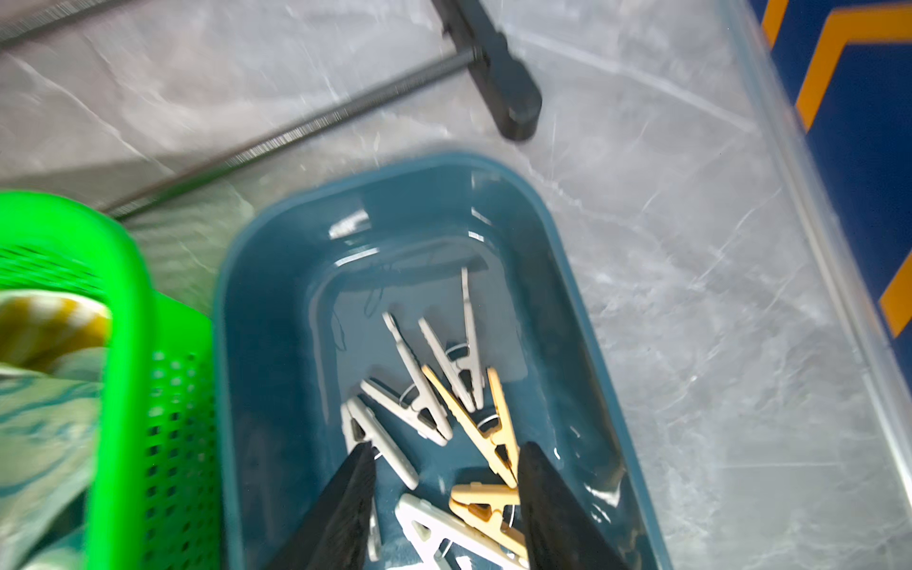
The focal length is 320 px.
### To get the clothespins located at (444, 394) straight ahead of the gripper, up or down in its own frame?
Down.

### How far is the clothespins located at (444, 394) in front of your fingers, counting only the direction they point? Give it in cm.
7.6 centimetres.

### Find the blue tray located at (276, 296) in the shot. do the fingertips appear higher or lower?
Lower.

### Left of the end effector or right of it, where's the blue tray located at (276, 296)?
Left.

